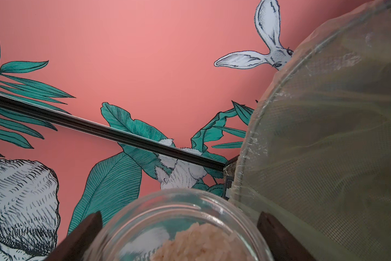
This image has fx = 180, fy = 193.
| the bag-lined bin @ (343, 132) distance along gripper axis | 117mm |
| the bag-lined bin @ (343, 132) sideways correction | right 186mm |
